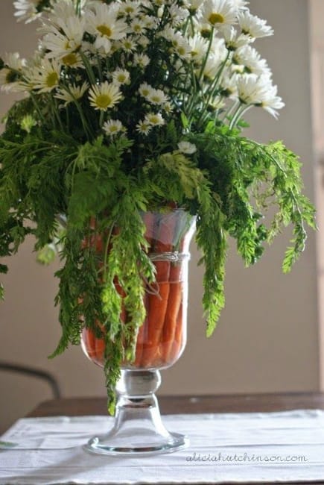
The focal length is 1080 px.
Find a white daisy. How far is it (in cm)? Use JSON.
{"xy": [259, 93], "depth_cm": 123.1}
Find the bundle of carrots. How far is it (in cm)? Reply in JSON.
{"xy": [157, 299], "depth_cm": 120.3}
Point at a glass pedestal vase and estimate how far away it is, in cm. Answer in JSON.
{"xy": [151, 344], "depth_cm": 121.2}
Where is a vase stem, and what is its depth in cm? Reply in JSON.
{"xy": [138, 419], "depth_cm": 122.6}
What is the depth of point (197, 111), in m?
1.24
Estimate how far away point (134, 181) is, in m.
1.14
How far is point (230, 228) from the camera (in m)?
1.18
